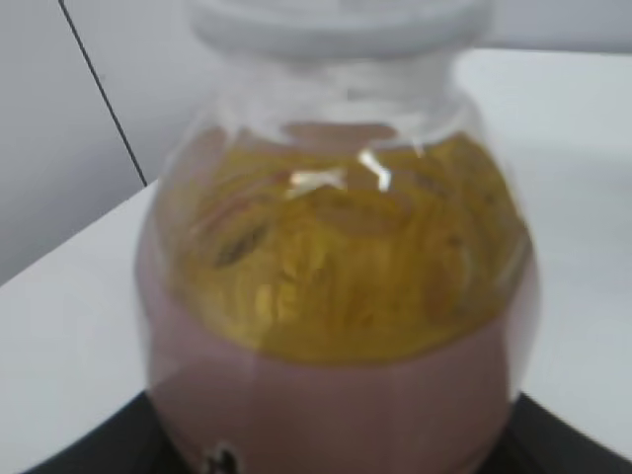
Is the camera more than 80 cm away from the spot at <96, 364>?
No
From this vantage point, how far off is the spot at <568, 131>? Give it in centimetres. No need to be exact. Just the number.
46
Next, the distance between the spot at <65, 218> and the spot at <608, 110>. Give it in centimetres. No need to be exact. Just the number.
56
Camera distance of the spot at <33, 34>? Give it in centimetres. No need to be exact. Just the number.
45
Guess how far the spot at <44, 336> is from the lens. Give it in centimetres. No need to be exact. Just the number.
36
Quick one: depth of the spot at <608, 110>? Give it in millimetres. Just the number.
473
